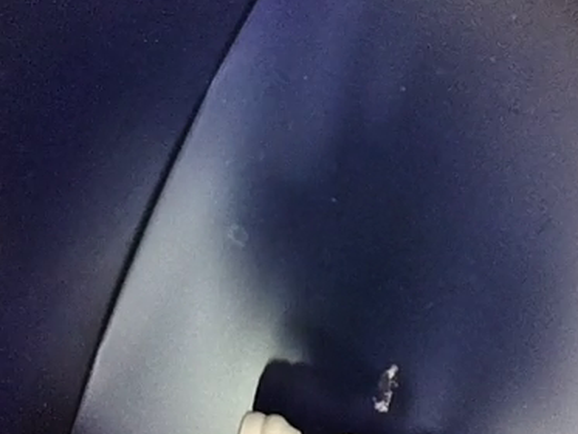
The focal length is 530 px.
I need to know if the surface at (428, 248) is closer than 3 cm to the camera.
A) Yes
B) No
B
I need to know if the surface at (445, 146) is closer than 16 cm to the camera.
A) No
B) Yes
B
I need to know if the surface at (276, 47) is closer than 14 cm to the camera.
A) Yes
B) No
A
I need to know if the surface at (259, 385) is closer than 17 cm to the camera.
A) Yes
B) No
A
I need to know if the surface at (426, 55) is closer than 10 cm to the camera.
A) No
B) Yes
B
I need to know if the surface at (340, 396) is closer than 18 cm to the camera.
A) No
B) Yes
B
